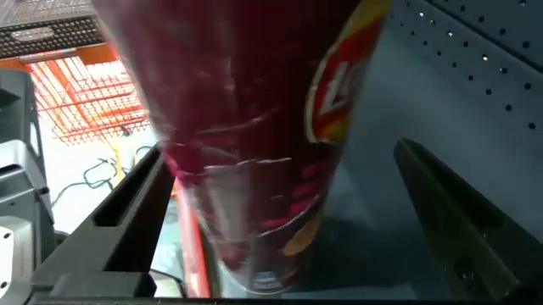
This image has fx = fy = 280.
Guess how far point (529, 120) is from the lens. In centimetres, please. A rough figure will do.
24 centimetres
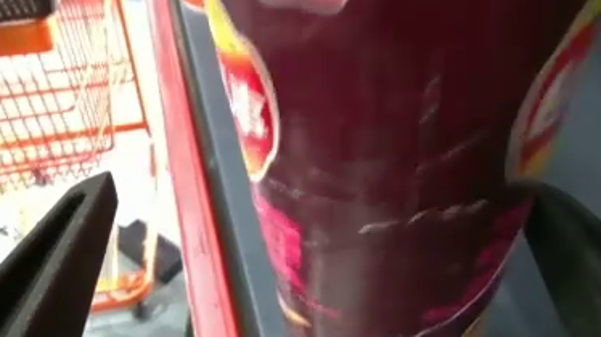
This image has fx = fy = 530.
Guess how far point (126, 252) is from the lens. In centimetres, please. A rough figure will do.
126 centimetres
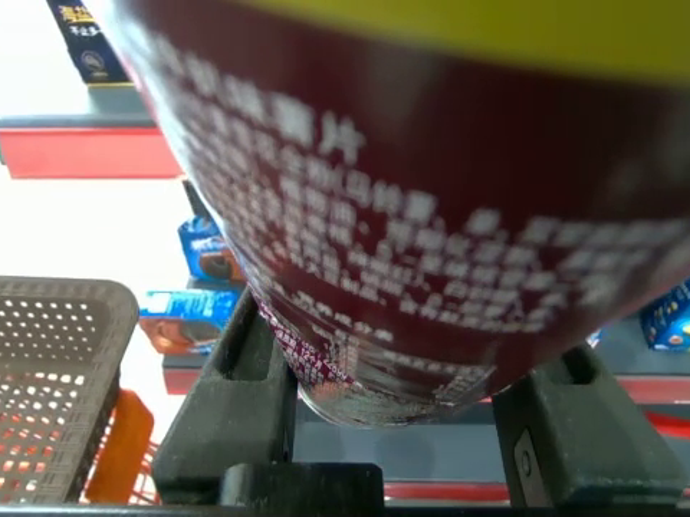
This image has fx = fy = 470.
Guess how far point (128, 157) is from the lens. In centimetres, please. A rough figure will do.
36 centimetres
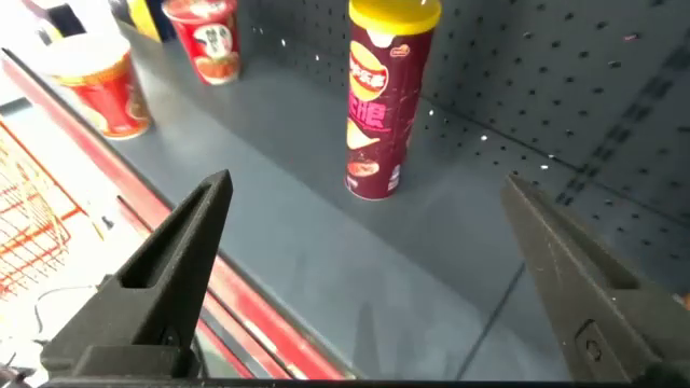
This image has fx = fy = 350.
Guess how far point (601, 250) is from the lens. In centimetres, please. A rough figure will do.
9 centimetres
